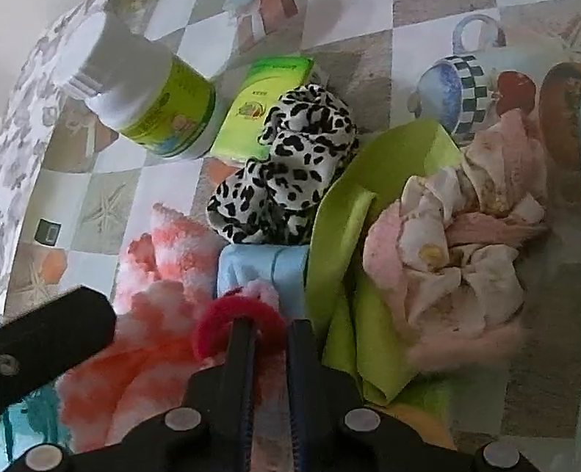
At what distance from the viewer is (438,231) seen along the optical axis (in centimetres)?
14.7

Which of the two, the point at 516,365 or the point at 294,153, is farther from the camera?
the point at 294,153

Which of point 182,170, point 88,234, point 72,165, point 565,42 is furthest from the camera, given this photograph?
point 72,165

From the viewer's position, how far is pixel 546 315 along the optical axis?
0.497ft

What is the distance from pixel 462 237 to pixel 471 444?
0.080 m

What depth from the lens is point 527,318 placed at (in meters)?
0.155

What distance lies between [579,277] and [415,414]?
83 mm

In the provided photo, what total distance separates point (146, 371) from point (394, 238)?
0.094 m

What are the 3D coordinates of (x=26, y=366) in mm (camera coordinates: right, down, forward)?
(-63, 32, 92)

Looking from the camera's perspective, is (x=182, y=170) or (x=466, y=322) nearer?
(x=466, y=322)

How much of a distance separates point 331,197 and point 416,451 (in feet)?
0.388

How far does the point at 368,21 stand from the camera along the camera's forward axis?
24.0 centimetres

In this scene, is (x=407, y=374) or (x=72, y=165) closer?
(x=407, y=374)

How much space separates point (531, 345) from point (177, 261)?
0.494 ft

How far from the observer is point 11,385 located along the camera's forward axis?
0.284ft

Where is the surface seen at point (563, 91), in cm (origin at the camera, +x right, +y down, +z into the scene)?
(12.3, -6.2, 16.8)

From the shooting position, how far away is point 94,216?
12.78 inches

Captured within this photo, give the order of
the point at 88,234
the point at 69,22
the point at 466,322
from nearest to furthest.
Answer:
the point at 466,322 → the point at 88,234 → the point at 69,22

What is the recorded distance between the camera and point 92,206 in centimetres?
33.0

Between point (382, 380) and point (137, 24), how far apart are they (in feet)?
1.307

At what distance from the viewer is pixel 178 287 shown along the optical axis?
0.166 meters

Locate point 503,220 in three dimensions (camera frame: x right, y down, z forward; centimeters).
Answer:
(7.6, -0.5, 14.8)

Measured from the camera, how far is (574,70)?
0.166m
